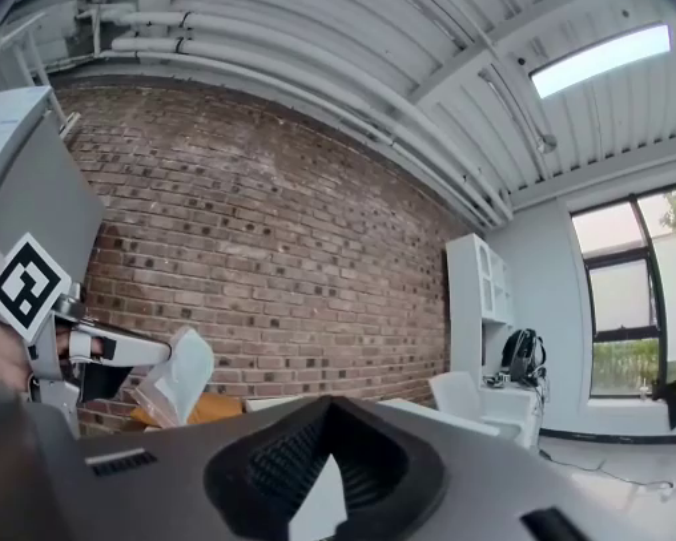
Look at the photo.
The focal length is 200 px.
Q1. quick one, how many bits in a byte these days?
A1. 8 bits

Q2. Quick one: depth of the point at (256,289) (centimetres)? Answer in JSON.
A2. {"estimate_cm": 81.1}

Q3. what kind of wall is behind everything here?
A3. It's a reddish-brown brick wall.

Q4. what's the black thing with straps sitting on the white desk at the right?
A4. a backpack

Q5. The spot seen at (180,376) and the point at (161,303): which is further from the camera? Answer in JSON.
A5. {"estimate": "point at (161,303)"}

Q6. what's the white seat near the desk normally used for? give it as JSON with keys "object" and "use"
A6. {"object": "chair", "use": "sitting on"}

